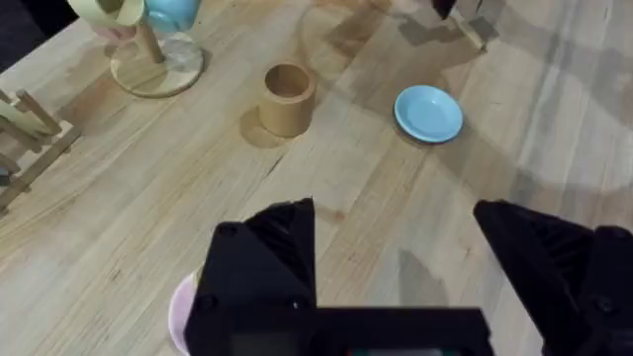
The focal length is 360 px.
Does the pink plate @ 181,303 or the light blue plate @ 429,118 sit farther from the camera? the light blue plate
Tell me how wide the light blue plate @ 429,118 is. 79 mm
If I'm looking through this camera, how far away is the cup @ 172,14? 328 mm
